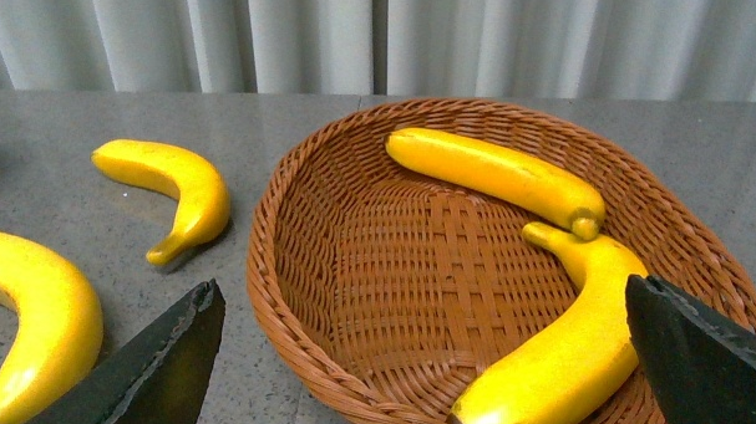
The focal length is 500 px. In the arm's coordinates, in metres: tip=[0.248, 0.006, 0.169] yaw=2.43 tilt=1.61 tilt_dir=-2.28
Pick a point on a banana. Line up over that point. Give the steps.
Banana: pixel (18, 275)
Spot straight below the gripper: below the picture
Offset right in the picture ≈ -0.218 m
Offset up in the picture ≈ 0.152 m
Picture right, in the arm's axes = (cos(yaw), sin(yaw)) = (cos(2.43), sin(2.43)) = (-0.757, 0.653)
Picture up, in the arm's axes = (-sin(yaw), cos(yaw)) = (-0.653, -0.757)
Move = offset right × picture right + offset up × picture up = -0.218 × (-0.757, 0.653) + 0.152 × (-0.653, -0.757) = (0.066, -0.257) m
Target = tip + move = (0.248, 0.006) + (0.066, -0.257) = (0.314, -0.251) m
Distance to move = √(0.066² + (-0.257)²) = 0.265 m
Lined up before moving (within 0.02 m)? 0.265 ≥ 0.02, so no
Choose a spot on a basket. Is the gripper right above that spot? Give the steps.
Basket: pixel (395, 279)
Spot straight below the gripper: below the picture
Offset right in the picture ≈ 0.006 m
Offset up in the picture ≈ 0.182 m
Picture right, in the arm's axes = (cos(yaw), sin(yaw)) = (cos(2.43), sin(2.43)) = (-0.757, 0.653)
Picture up, in the arm's axes = (-sin(yaw), cos(yaw)) = (-0.653, -0.757)
Move = offset right × picture right + offset up × picture up = 0.006 × (-0.757, 0.653) + 0.182 × (-0.653, -0.757) = (-0.123, -0.134) m
Target = tip + move = (0.248, 0.006) + (-0.123, -0.134) = (0.125, -0.128) m
Distance to move = √((-0.123)² + (-0.134)²) = 0.182 m
Lined up (within 0.02 m)? 0.182 ≥ 0.02, so no
